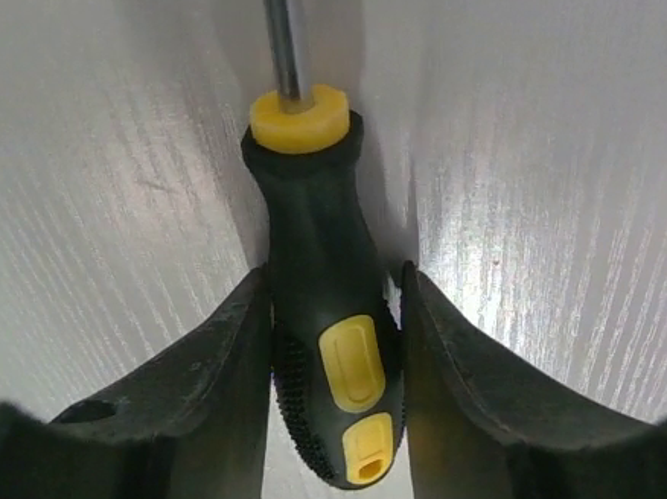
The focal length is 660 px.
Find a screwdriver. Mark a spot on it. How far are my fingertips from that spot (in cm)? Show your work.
Where the fingertips would meet: at (339, 280), depth ≈ 14.9 cm
Screwdriver: at (338, 371), depth ≈ 13.0 cm
Forward = object depth - fingertip depth = 13.0 - 14.9 = -1.9 cm
Right of the fingertips ≈ 0.0 cm
Down from the fingertips ≈ 1.6 cm
Straight-line distance = √(forward² + right² + down²) = √((-1.9)² + 0.0² + 1.6²) = 2.5 cm
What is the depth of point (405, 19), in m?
0.110
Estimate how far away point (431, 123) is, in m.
0.123
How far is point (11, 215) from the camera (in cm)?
13.7
